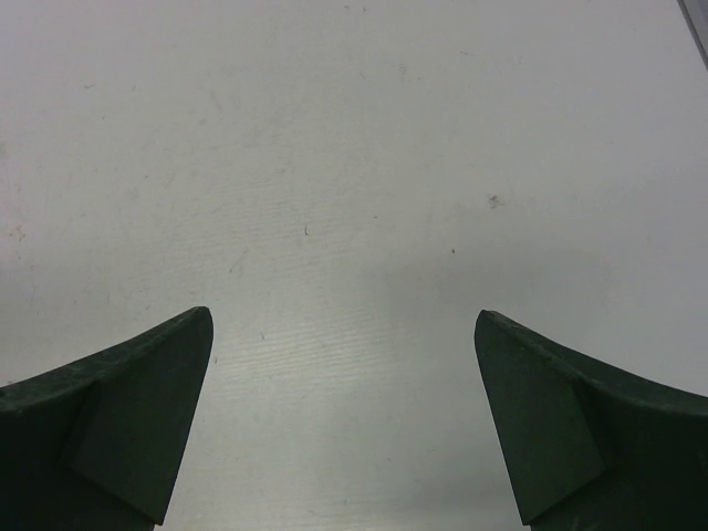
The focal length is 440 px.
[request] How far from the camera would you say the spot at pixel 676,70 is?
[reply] about 13.3 inches
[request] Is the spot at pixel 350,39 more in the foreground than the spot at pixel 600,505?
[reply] no
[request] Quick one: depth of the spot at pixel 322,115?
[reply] about 14.4 inches
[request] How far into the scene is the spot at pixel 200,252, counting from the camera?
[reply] about 13.4 inches
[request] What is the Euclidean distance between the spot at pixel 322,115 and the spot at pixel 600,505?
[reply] about 13.4 inches
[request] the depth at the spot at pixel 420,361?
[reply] about 11.7 inches
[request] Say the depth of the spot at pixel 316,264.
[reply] about 12.8 inches
